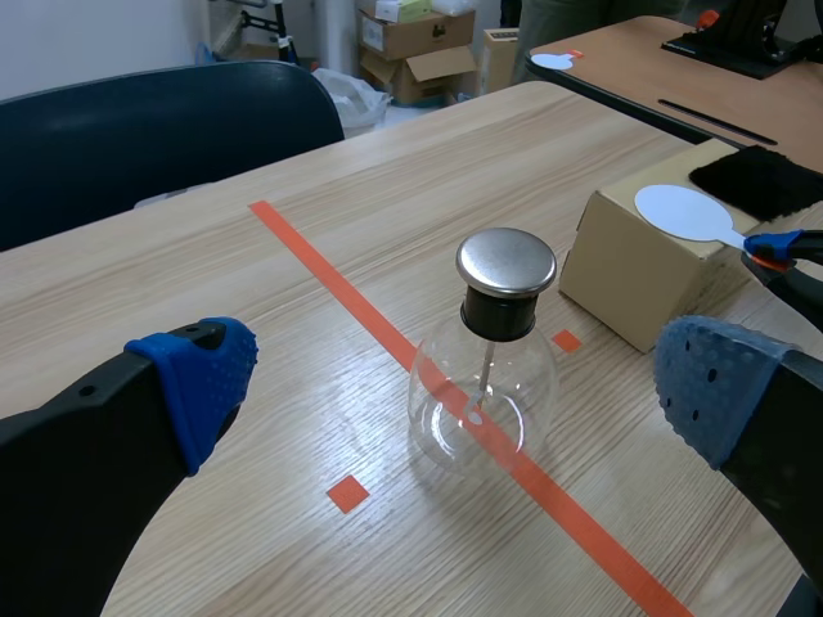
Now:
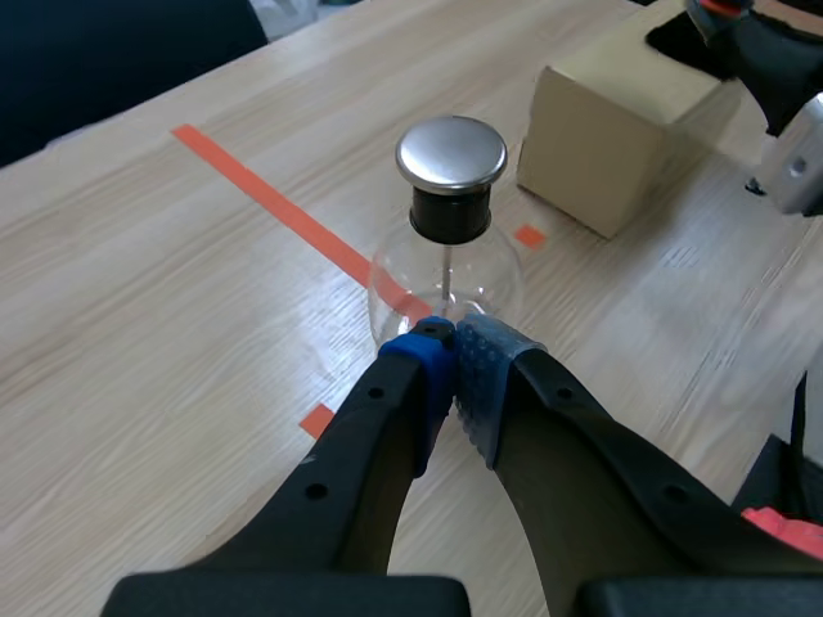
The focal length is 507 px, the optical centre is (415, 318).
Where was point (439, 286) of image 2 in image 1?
[477, 377]
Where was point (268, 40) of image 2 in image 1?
[344, 136]
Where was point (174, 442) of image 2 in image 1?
[206, 493]
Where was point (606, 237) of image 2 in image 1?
[641, 350]
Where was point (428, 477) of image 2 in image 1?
[448, 563]
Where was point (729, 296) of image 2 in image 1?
hidden
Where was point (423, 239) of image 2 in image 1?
[471, 333]
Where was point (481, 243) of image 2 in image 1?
[523, 343]
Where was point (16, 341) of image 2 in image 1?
[81, 375]
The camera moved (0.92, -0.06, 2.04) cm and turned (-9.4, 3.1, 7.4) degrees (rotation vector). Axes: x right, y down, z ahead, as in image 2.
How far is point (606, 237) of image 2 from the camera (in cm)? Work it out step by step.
In image 1: (641, 350)
Lens distortion: small
Without the rotation = (641, 350) rotated by (9.4, -3.1, -7.4) degrees = (607, 240)
Disparity in y = 240 - 237 = 3 px, too small to triangulate
Depth by eye: about 39.6 cm
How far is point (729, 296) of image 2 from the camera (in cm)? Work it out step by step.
In image 1: hidden, so can't triangulate
Depth by eye: about 36.9 cm
